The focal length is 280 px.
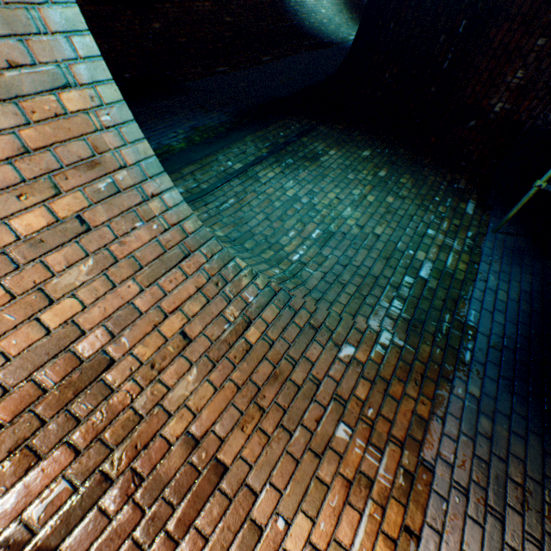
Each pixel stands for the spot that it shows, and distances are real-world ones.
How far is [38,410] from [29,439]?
0.34 ft

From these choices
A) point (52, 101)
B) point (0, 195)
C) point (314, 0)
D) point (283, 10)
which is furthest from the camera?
point (314, 0)

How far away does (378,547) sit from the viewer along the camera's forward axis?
128 cm

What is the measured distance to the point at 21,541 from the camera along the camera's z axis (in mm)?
982

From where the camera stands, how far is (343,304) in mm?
2125

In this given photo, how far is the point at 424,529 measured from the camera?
1.35m

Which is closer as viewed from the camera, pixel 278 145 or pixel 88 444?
pixel 88 444

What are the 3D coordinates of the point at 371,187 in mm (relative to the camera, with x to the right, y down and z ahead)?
(1171, -1077, 3361)

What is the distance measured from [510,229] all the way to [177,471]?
12.9 ft

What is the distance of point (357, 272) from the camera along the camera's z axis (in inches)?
95.4

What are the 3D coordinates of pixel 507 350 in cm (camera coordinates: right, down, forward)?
(176, 57, 209)

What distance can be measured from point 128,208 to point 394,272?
7.01 ft

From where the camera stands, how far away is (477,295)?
242 cm

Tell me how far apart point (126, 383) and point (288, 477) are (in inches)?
35.9

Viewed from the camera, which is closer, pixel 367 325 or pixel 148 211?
pixel 148 211

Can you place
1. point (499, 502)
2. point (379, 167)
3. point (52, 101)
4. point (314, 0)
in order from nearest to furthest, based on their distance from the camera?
point (52, 101)
point (499, 502)
point (379, 167)
point (314, 0)

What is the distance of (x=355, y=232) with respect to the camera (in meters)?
2.78

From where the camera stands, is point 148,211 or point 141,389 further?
point 148,211

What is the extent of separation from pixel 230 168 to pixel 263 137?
992mm

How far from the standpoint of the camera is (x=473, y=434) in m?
1.67

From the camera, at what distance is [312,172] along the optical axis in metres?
3.41

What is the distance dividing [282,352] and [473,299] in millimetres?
1827

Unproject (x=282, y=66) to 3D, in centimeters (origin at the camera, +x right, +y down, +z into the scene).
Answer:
(16, -467, 616)
